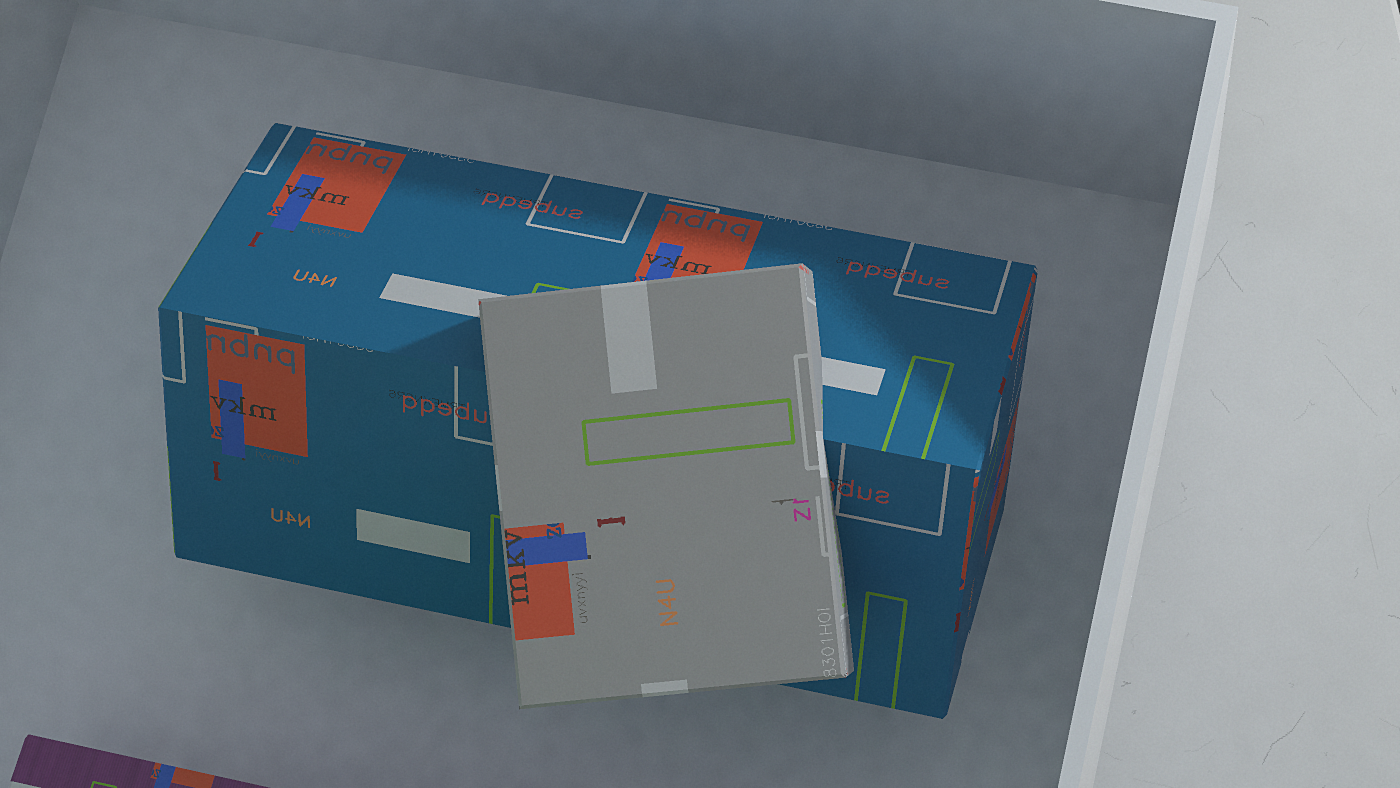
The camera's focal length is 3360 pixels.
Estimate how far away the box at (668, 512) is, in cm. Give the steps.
Real size ≈ 8.7 cm
Opposite edges: (645, 281), (686, 692)
Size in the image = √((686 - 645)² + (692 - 281)²) = 413 px
Distance = focal length · real size / size in the image = 3360 · 8.7 / 413 = 70.8 cm
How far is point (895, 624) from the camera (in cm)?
73.9
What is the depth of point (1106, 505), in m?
0.81
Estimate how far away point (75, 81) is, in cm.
86.7
